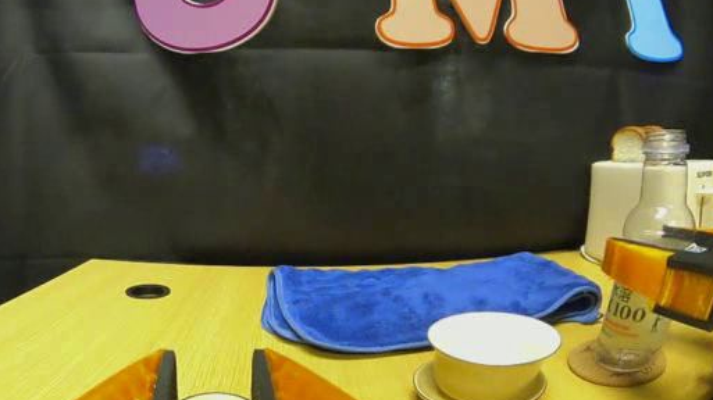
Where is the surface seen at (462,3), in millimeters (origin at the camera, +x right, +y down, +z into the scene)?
(168, -301, 565)

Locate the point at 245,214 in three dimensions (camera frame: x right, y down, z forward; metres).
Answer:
(-0.155, 0.024, 0.611)

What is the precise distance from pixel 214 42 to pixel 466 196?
426 millimetres

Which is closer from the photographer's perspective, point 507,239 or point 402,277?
point 402,277

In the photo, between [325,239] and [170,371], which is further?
[325,239]

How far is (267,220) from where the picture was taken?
0.617 metres

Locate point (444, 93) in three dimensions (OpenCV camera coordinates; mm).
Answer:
(128, -161, 597)

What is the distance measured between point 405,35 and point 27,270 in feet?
2.171

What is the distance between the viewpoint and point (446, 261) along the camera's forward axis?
65.8 cm

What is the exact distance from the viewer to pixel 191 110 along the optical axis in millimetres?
572

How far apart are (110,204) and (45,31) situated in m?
0.321

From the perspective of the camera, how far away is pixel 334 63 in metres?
0.572

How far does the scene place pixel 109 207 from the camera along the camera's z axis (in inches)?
22.54

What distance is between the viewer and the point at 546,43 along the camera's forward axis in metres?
0.597

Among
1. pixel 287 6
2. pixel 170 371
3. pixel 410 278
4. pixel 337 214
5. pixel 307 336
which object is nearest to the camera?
pixel 170 371

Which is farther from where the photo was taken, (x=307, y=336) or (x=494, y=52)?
(x=494, y=52)

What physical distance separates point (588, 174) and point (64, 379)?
2.370ft

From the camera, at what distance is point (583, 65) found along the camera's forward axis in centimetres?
61.1

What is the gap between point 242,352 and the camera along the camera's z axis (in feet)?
1.110

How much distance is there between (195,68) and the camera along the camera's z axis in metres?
0.556

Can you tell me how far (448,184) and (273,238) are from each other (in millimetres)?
264

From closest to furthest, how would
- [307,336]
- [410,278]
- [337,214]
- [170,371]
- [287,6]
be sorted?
[170,371], [307,336], [410,278], [287,6], [337,214]

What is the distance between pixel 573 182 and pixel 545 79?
17.9 cm
